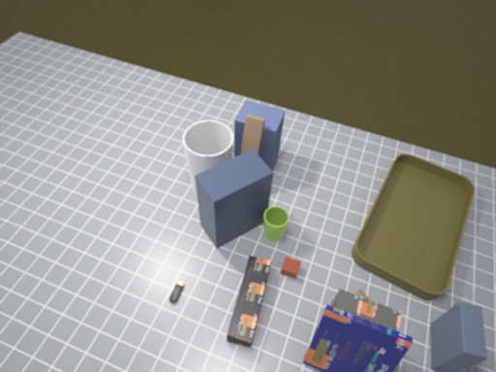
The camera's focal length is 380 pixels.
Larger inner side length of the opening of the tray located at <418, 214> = 0.354 m
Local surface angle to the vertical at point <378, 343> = 19 deg
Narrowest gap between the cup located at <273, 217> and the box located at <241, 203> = 0.008 m
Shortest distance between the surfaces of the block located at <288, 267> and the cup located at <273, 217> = 0.048 m
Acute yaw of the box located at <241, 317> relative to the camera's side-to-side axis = 76 deg
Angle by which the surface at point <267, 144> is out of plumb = 0 deg
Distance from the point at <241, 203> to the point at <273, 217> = 0.126 m
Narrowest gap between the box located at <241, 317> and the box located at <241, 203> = 0.068 m
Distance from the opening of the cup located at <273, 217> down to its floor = 0.068 m
